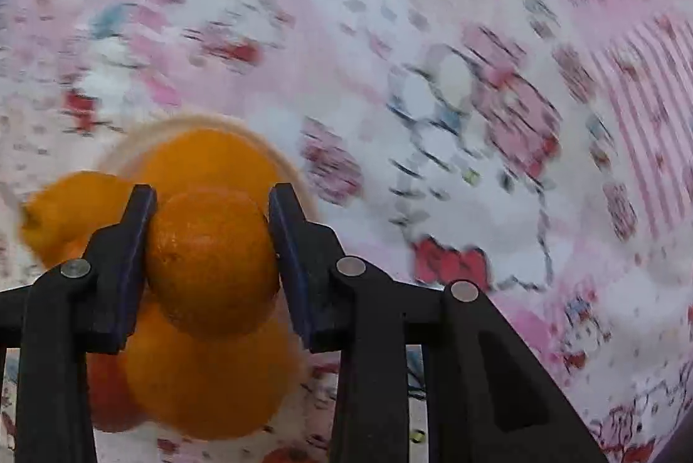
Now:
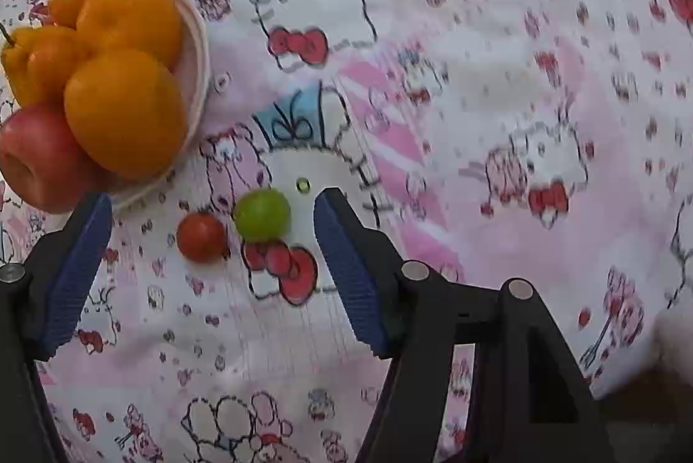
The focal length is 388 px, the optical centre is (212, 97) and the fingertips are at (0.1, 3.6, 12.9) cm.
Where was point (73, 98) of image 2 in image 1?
[136, 363]
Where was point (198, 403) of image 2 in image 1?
out of view
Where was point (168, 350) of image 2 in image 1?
out of view
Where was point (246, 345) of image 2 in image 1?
out of view
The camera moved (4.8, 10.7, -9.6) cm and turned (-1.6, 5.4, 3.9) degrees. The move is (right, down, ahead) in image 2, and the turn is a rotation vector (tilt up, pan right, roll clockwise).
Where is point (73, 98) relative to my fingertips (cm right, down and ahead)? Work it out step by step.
Match in image 1: (136, 363)
Lens distortion: too large to triangulate
Estimated depth ≈ 22.2 cm
Right of the camera ≈ -8.3 cm
Down from the camera ≈ 0.1 cm
Offset = (right, down, depth) - fingertips = (-8.3, 0.1, 22.2) - (0.1, 3.6, 12.9) = (-8.4, -3.5, 9.3) cm
Would closing now pinch that exact spot? no
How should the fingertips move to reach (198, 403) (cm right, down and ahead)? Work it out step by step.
Match in image 1: out of view, so can't triangulate
Estimated depth ≈ 19.8 cm
Right of the camera ≈ -0.9 cm
Down from the camera ≈ 20.3 cm
Offset = (right, down, depth) - fingertips = (-0.9, 20.3, 19.8) - (0.1, 3.6, 12.9) = (-1.0, 16.7, 6.9) cm
Would closing now pinch that exact spot? no
